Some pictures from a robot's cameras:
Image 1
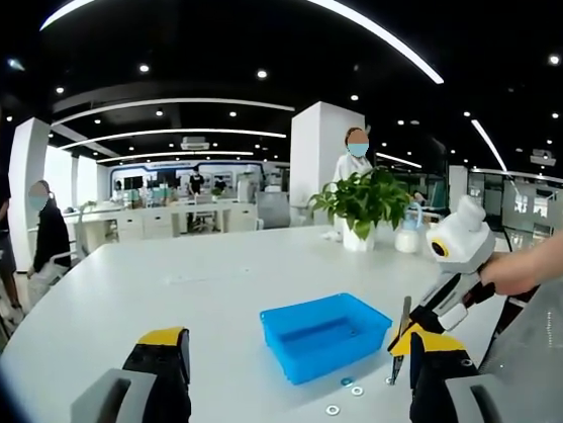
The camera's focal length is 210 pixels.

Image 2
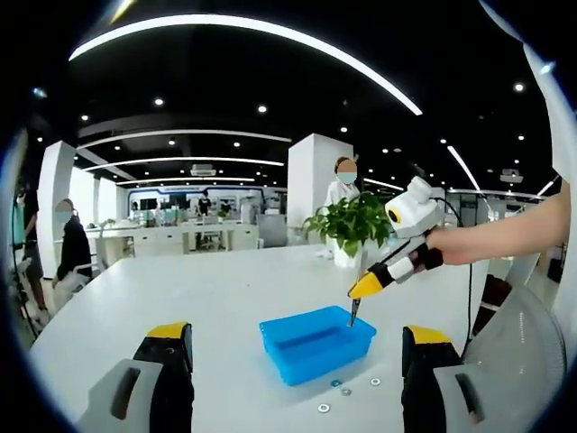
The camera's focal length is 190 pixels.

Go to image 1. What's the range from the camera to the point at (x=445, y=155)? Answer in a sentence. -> As far as I can tell, the point at (x=445, y=155) is 153 cm from the camera.
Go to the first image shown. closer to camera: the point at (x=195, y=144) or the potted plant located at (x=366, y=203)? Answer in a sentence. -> Checking the point at (x=195, y=144) against the potted plant located at (x=366, y=203), the one with less depth is the potted plant located at (x=366, y=203).
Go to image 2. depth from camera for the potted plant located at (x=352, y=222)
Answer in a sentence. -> The z-distance from the camera to the potted plant located at (x=352, y=222) is 71 cm.
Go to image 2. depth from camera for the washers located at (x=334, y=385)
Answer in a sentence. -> The distance from the camera to the washers located at (x=334, y=385) is 21 cm.
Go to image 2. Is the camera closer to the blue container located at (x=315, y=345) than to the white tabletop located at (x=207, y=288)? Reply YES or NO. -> YES
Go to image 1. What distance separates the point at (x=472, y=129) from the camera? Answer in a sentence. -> From the lens, the point at (x=472, y=129) is about 270 cm away.
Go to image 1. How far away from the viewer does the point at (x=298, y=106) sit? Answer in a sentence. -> In camera coordinates, the point at (x=298, y=106) has a depth of 356 cm.
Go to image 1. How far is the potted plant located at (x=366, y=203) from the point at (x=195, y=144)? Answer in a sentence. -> Measured point to point, the potted plant located at (x=366, y=203) and the point at (x=195, y=144) are 504 cm apart.
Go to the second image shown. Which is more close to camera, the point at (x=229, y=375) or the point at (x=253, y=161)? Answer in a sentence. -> Out of the point at (x=229, y=375) and the point at (x=253, y=161), closest to the camera is the point at (x=229, y=375).
